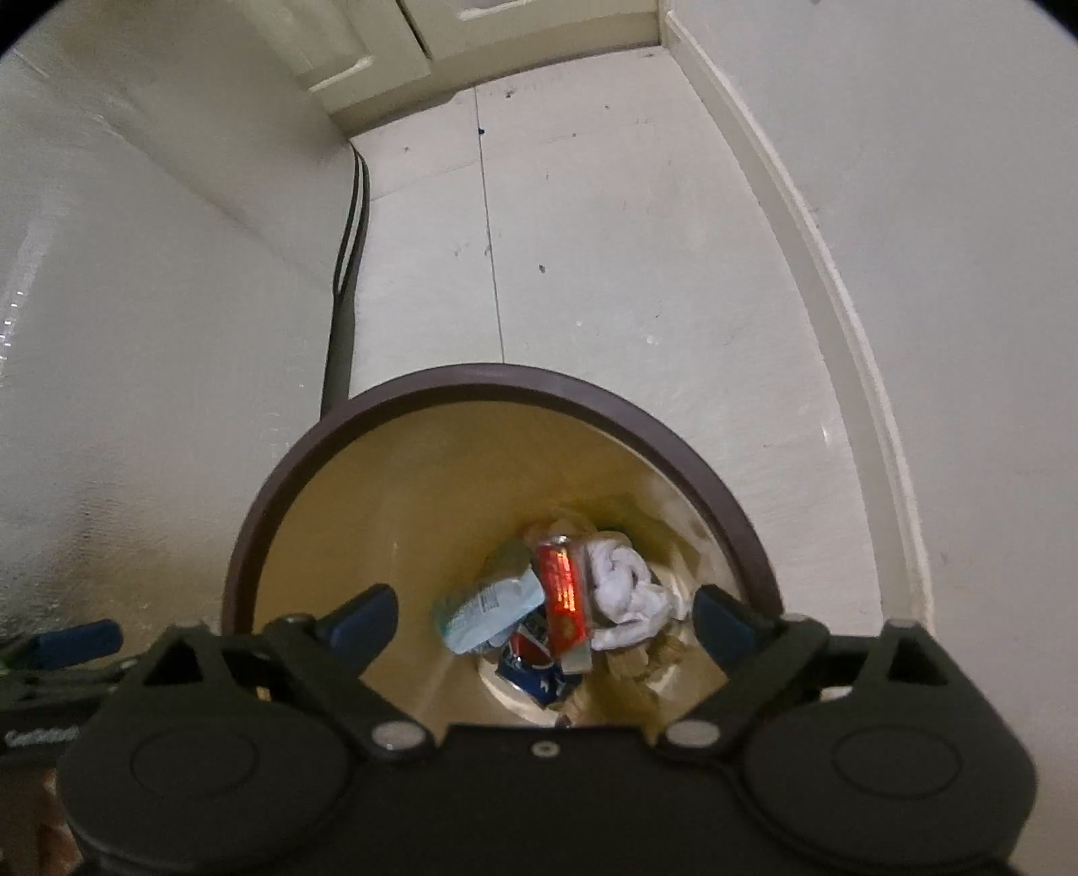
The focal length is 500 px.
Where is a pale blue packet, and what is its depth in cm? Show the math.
Pixel: (488, 610)
Edges: (475, 594), (512, 631)
Size in the image = sqrt((512 - 475)**2 + (631 - 594)**2) = 52 px
Real size ~ 4.0 cm
Distance from the camera = focal length * real size / size in the image = 500 * 4.0 / 52 = 38.5 cm
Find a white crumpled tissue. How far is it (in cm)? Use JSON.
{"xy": [622, 593], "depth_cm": 33.2}
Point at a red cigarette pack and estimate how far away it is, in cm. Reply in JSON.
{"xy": [562, 593], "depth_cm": 34.0}
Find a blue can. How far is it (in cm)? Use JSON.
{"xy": [531, 663], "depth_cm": 36.1}
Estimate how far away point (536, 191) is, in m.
0.53
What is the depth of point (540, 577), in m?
0.35
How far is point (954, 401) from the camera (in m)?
0.24
